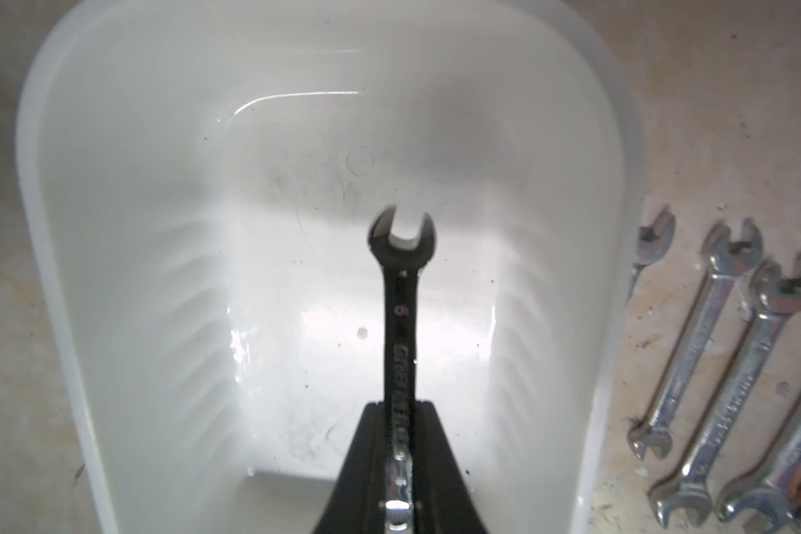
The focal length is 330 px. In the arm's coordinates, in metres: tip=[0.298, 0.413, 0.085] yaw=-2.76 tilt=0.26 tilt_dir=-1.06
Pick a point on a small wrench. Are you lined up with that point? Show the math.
Small wrench: pixel (765, 491)
Going straight down, the gripper lands at: (387, 317)
Error right in the image ≈ 0.206 m
Error up in the image ≈ -0.096 m
Image right, in the arm's axes = (cos(yaw), sin(yaw)) = (cos(-2.76), sin(-2.76)) = (-0.928, -0.372)
Image up, in the arm's axes = (-sin(yaw), cos(yaw)) = (0.372, -0.928)
Move = error right * image right + error up * image up = 0.206 * (-0.928, -0.372) + (-0.096) * (0.372, -0.928) = (-0.227, 0.012) m
New position = tip + move = (0.298, 0.413) + (-0.227, 0.012) = (0.071, 0.425) m
Length of the move = sqrt((-0.227)^2 + 0.012^2) = 0.227 m
Lined up (within 0.02 m)? 0.227 >= 0.02, so no
